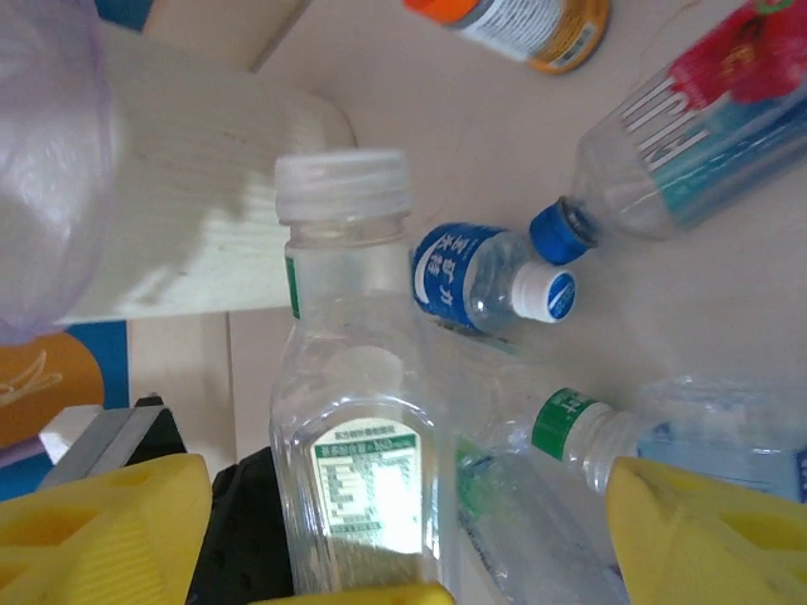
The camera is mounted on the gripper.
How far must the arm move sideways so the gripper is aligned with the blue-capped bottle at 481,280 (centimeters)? right 4.1 cm
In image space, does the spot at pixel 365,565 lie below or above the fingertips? below
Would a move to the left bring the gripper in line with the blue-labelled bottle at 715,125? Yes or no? no
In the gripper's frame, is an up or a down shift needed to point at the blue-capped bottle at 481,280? down
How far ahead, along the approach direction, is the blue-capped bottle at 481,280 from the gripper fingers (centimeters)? 18.2 cm
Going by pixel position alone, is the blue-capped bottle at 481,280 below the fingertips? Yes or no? no
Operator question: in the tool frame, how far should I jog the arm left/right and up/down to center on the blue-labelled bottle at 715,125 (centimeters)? right 11.5 cm, up 4.9 cm
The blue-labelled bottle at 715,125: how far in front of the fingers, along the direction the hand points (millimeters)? 125 mm
